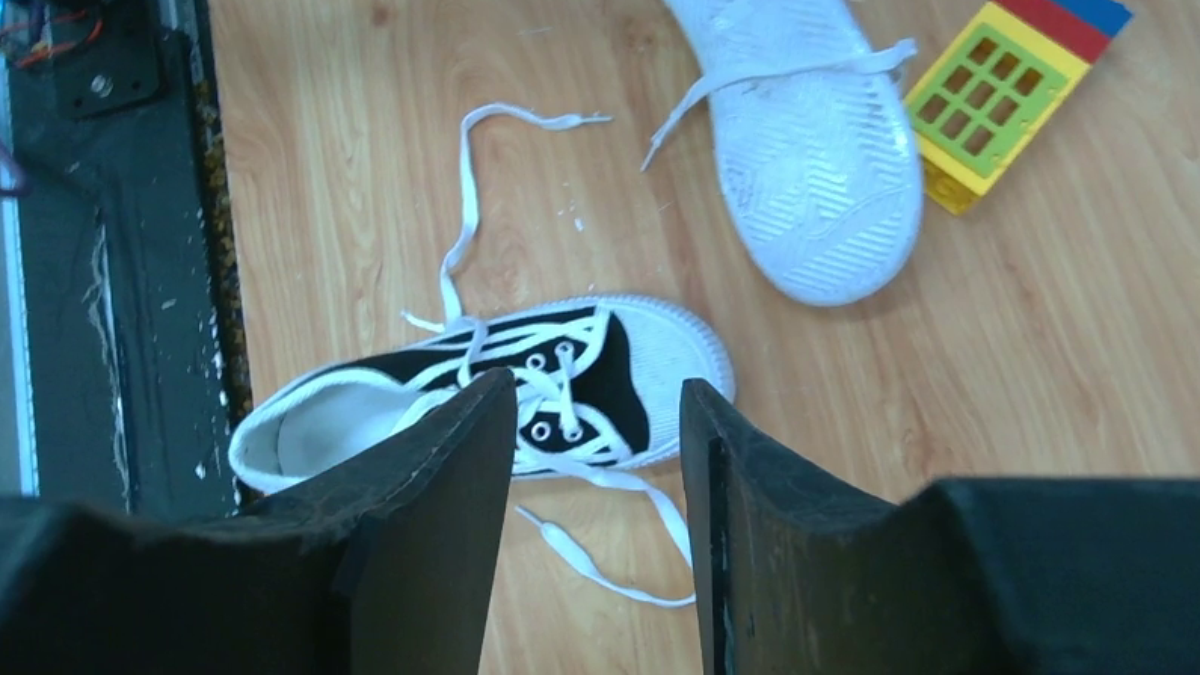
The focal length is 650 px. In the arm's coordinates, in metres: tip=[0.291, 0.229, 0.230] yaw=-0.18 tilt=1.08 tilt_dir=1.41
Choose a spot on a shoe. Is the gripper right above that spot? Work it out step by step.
Shoe: at (812, 130)
Where the gripper would land: (629, 417)
Gap right in the picture ≈ 0.092 m
Gap up in the picture ≈ 0.137 m
Picture right, in the arm's axes = (cos(yaw), sin(yaw)) = (cos(-0.18), sin(-0.18)) = (0.984, -0.179)
Picture up, in the arm's axes = (-sin(yaw), cos(yaw)) = (0.179, 0.984)
Move = gap right × picture right + gap up × picture up = 0.092 × (0.984, -0.179) + 0.137 × (0.179, 0.984) = (0.115, 0.118) m
New position = tip + move = (0.291, 0.229) + (0.115, 0.118) = (0.406, 0.347) m
Distance to move = √(0.115² + 0.118²) = 0.165 m
Lined up (within 0.02 m)? 0.165 ≥ 0.02, so no
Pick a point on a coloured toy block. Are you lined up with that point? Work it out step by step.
Coloured toy block: at (989, 92)
Where the gripper would land: (629, 417)
Gap right in the picture ≈ 0.192 m
Gap up in the picture ≈ 0.168 m
Picture right, in the arm's axes = (cos(yaw), sin(yaw)) = (cos(-0.18), sin(-0.18)) = (0.984, -0.179)
Picture up, in the arm's axes = (-sin(yaw), cos(yaw)) = (0.179, 0.984)
Move = gap right × picture right + gap up × picture up = 0.192 × (0.984, -0.179) + 0.168 × (0.179, 0.984) = (0.219, 0.131) m
New position = tip + move = (0.291, 0.229) + (0.219, 0.131) = (0.510, 0.360) m
Distance to move = √(0.219² + 0.131²) = 0.255 m
Lined up (within 0.02 m)? 0.255 ≥ 0.02, so no
